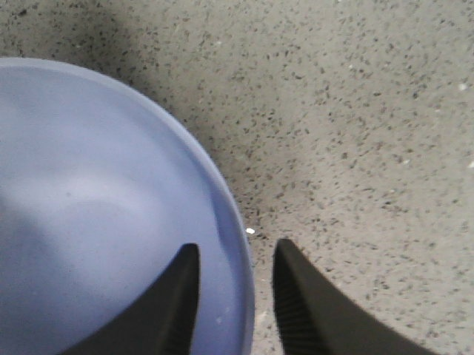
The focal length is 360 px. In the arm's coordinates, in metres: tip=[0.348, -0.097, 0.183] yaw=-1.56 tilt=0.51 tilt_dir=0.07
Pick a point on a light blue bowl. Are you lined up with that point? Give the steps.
Light blue bowl: pixel (107, 185)
Where the gripper would land: (243, 262)
Offset right in the picture ≈ -0.065 m
Offset up in the picture ≈ 0.034 m
Picture right, in the arm's axes = (cos(yaw), sin(yaw)) = (cos(-1.56), sin(-1.56)) = (0.011, -1.000)
Picture up, in the arm's axes = (-sin(yaw), cos(yaw)) = (1.000, 0.011)
Move = offset right * picture right + offset up * picture up = -0.065 * (0.011, -1.000) + 0.034 * (1.000, 0.011) = (0.033, 0.065) m
Target = tip + move = (0.348, -0.097) + (0.033, 0.065) = (0.381, -0.032) m
Distance to move = sqrt(0.033^2 + 0.065^2) = 0.073 m
Lined up (within 0.02 m)? 0.073 >= 0.02, so no
